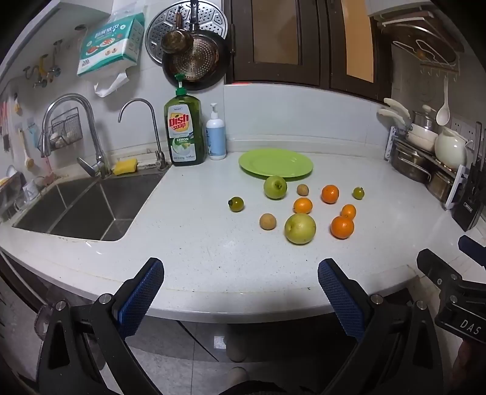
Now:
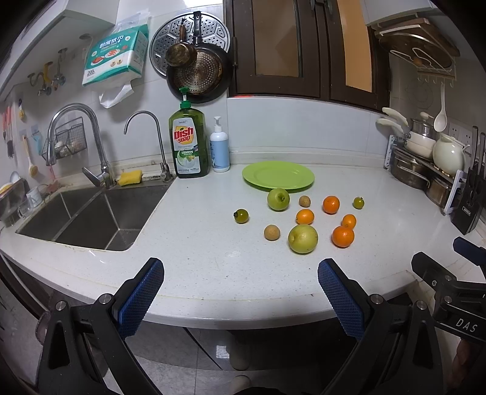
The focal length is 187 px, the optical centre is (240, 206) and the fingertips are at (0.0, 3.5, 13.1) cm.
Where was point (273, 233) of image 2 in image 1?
[269, 222]
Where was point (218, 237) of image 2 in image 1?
[212, 226]
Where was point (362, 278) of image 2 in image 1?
[362, 271]
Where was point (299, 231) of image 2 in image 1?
[296, 220]
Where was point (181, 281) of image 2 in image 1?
[172, 272]
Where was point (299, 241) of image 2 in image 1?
[295, 231]
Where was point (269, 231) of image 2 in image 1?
[265, 220]
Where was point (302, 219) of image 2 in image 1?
[300, 208]
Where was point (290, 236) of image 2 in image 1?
[286, 225]
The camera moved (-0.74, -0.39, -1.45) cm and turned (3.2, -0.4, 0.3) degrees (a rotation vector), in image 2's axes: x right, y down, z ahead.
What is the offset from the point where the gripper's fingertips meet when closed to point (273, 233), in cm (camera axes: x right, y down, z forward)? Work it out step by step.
Same point in image 1: (269, 222)
Lens distortion: small
Without the rotation = (269, 222) rotated by (-3.2, 0.4, -0.3) degrees = (271, 232)
Shift in x = 271 − 273 = -2 px, too small to triangulate
Depth ≈ 32.5 cm
Right of the camera = (x − centre x) × depth / focal length = (273 − 240) × 32.5 / 187 = 5.7 cm
Down from the camera = (y − centre y) × depth / focal length = (233 − 206) × 32.5 / 187 = 4.7 cm
From the fingertips = (right, down, depth) − fingertips = (5.7, 4.7, 32.5) − (0.0, 3.5, 13.1) = (5.7, 1.2, 19.4) cm
Would closing now pinch that exact spot? no
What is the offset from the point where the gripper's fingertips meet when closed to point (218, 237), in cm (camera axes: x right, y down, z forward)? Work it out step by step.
Same point in image 1: (212, 226)
Lens distortion: small
Without the rotation = (212, 226) rotated by (-3.2, 0.4, -0.3) degrees = (213, 237)
Shift in x = 213 − 218 = -5 px, too small to triangulate
Depth ≈ 34.6 cm
Right of the camera ≈ -4.1 cm
Down from the camera ≈ 5.9 cm
From the fingertips = (right, down, depth) − fingertips = (-4.1, 5.9, 34.6) − (0.0, 3.5, 13.1) = (-4.1, 2.4, 21.5) cm
Would closing now pinch that exact spot? no
